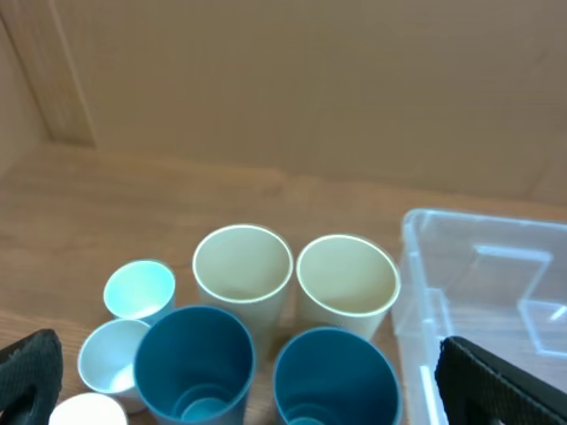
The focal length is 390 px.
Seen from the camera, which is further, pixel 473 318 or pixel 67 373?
pixel 473 318

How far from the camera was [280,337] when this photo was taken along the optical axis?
47.8 centimetres

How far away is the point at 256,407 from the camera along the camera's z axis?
16.37 inches

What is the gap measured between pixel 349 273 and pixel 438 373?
0.31 meters

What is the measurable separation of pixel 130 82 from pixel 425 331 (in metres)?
0.59

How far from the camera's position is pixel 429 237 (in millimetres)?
484

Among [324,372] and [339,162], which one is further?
[339,162]

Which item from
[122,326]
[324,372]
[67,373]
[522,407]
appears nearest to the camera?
[522,407]

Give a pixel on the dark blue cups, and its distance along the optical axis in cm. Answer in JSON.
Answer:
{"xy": [195, 363], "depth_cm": 36.1}

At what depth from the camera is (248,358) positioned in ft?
1.02

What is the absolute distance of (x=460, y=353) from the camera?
0.09m

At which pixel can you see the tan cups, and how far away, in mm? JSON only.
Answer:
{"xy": [242, 274], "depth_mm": 428}

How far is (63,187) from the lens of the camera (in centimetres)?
65.0

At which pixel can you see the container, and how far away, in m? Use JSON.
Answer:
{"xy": [513, 283], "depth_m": 0.514}

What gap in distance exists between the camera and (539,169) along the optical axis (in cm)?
67.2

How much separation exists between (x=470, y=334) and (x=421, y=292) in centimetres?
17.8

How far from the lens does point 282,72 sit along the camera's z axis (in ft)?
2.00

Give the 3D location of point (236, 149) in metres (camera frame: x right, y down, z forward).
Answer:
(-0.089, -0.118, 0.714)

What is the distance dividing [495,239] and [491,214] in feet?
0.74

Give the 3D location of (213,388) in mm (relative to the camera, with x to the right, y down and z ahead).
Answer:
(-74, 185, 395)
